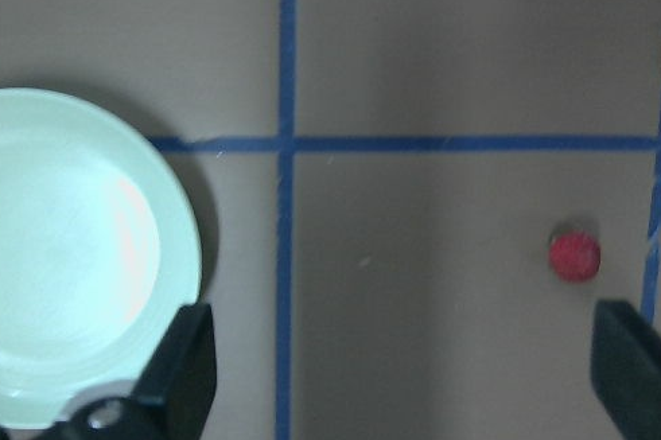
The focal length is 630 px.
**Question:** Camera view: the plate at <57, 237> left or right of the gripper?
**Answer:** Measured against the claw, the plate at <57, 237> lies left.

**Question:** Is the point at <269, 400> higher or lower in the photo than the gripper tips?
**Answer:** The point at <269, 400> is lower in the photo.

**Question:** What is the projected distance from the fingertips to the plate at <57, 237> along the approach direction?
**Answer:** The forward offset of the plate at <57, 237> from the gripper's fingertips along the approach axis is 0.209 m.

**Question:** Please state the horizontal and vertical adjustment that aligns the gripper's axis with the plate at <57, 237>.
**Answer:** In gripper coordinates, pointing the fingers straight at the plate at <57, 237> calls for a shift of 0.197 m to the left and 0.052 m down.

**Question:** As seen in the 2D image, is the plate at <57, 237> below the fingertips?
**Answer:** No.

